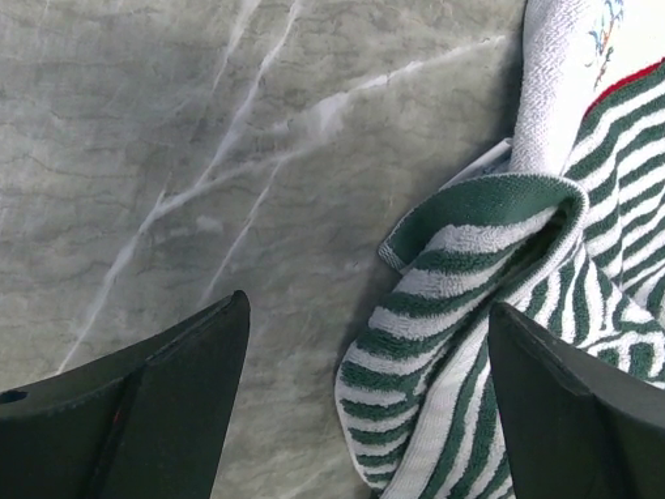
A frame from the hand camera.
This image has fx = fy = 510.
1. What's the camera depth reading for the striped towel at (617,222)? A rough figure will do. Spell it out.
Twenty-six centimetres
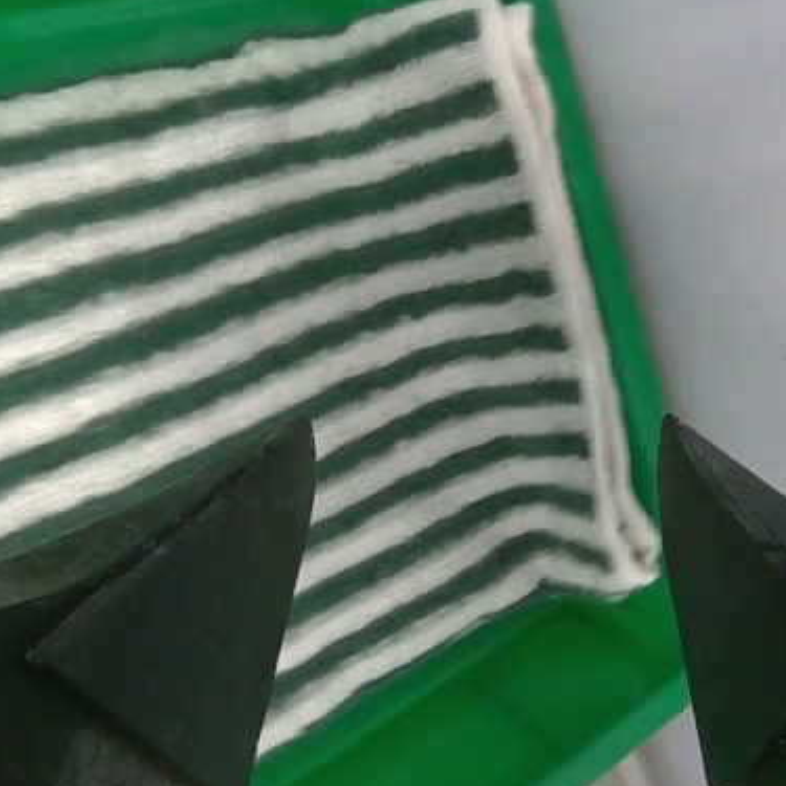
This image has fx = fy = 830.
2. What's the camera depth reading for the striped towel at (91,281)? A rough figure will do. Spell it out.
Nineteen centimetres
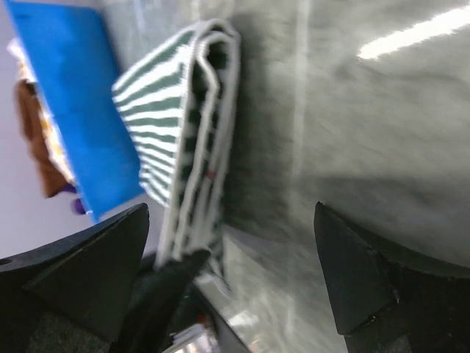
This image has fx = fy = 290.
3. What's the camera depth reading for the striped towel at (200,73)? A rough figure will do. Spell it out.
Fifteen centimetres
